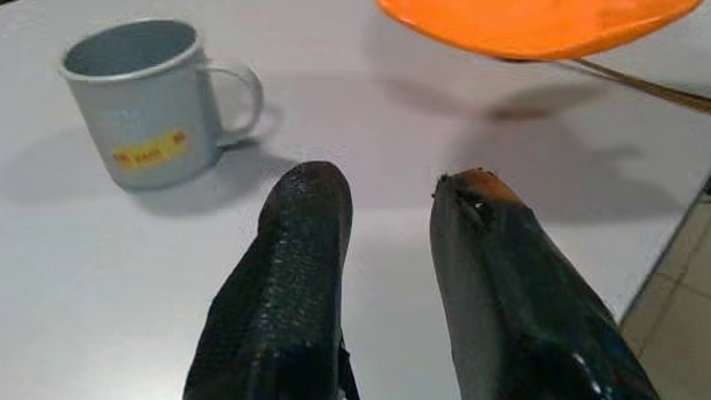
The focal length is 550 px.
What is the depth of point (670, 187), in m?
0.319
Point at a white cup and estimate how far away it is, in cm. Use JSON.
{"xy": [138, 74], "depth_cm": 28.2}
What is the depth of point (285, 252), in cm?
6.7
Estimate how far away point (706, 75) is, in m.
0.409
